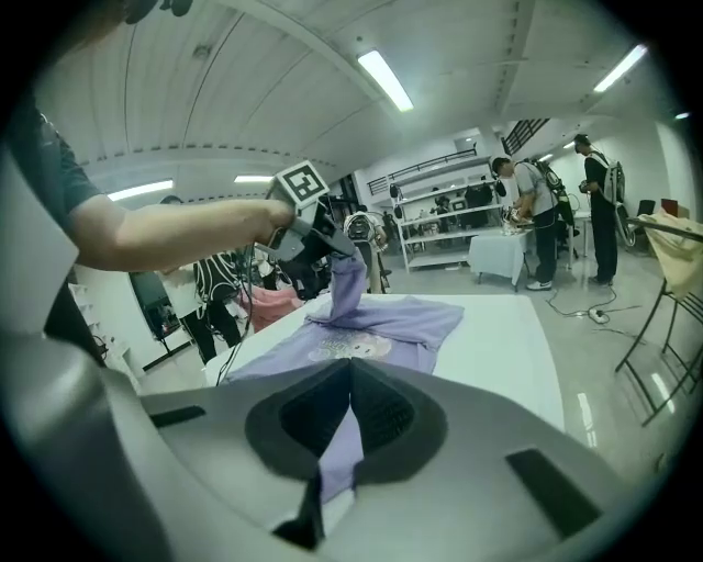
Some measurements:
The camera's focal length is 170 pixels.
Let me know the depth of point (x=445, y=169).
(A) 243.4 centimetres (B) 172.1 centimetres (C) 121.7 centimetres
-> A
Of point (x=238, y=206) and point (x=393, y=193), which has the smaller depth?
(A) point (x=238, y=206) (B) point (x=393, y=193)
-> A
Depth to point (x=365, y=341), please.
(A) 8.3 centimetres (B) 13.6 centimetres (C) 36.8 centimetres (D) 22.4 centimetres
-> C
